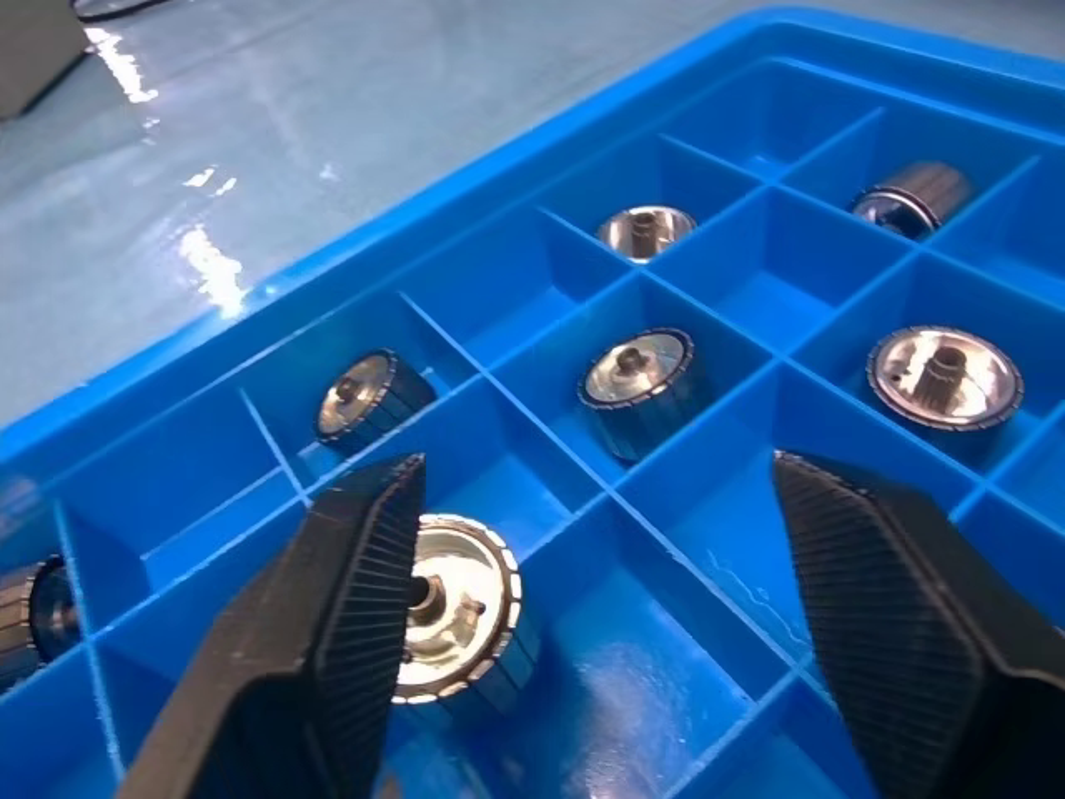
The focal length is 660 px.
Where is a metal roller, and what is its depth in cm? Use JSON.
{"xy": [471, 650], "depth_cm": 12.5}
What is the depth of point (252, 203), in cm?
33.4
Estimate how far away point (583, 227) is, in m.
0.221
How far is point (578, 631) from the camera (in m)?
0.156
